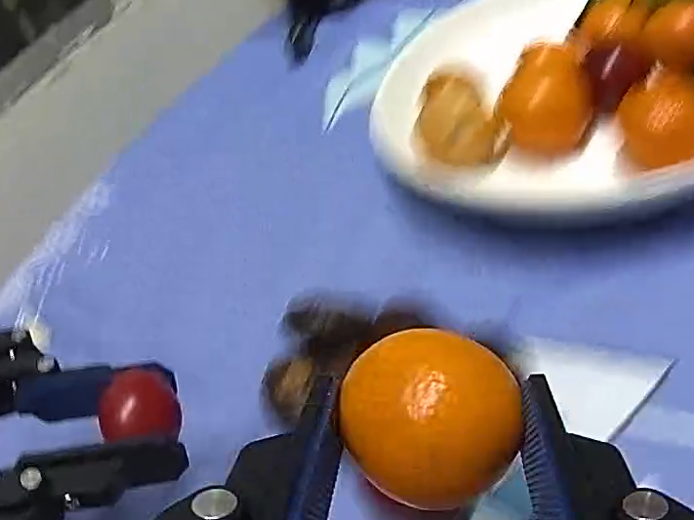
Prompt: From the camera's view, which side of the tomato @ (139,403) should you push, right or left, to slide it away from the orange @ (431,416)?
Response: right

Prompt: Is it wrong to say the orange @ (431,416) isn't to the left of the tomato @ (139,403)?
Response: no

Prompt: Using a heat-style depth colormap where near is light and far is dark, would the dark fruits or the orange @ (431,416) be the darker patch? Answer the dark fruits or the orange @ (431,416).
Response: the dark fruits

